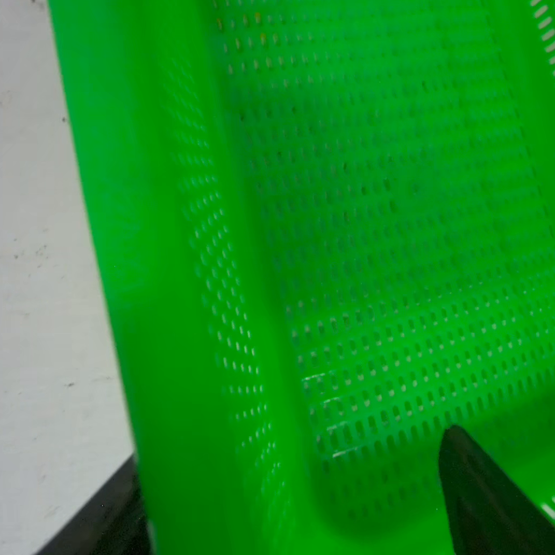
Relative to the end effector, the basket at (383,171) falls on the right.
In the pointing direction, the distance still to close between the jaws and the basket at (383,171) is 0.118 meters.
